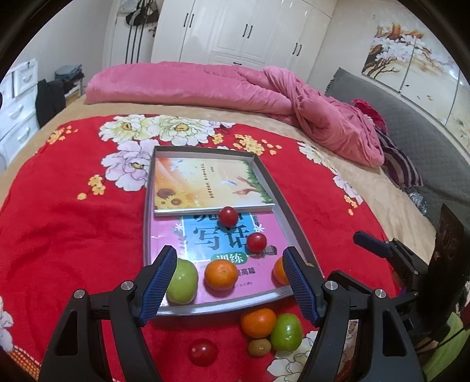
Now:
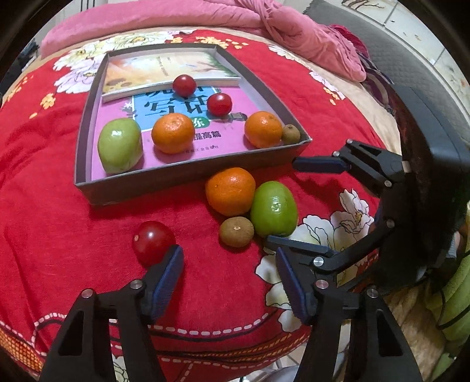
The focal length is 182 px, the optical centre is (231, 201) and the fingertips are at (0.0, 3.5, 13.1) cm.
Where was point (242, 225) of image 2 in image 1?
[264, 346]
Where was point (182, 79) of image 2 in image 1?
[227, 212]
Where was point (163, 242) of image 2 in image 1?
[210, 353]
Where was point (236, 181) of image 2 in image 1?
[263, 320]
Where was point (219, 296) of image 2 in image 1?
out of view
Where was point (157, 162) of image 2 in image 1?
[207, 296]
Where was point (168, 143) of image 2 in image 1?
[217, 286]
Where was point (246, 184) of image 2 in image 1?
[270, 321]
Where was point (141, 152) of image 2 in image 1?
[196, 289]
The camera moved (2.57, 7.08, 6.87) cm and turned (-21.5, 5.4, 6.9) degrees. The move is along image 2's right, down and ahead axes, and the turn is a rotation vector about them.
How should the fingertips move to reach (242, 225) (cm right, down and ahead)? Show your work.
In image 1: (264, 346)
Lens distortion: too large to triangulate
Estimated depth ≈ 13.7 cm
Right of the camera = (x − centre x) × depth ÷ focal length = (242 − 231) × 13.7 ÷ 182 = 0.8 cm
Down from the camera = (y − centre y) × depth ÷ focal length = (225 − 201) × 13.7 ÷ 182 = 1.8 cm
From the fingertips = (right, down, depth) − fingertips = (0.8, 1.8, 13.7) − (0.0, 3.5, 13.1) = (0.8, -1.7, 0.6) cm
Between the fingers? maybe
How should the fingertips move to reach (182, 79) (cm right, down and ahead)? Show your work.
In image 1: (227, 212)
Lens distortion: too large to triangulate
Estimated depth ≈ 17.8 cm
Right of the camera ≈ -5.9 cm
Down from the camera ≈ -14.8 cm
From the fingertips = (right, down, depth) − fingertips = (-5.9, -14.8, 17.8) − (0.0, 3.5, 13.1) = (-5.9, -18.3, 4.7) cm
Between the fingers? no
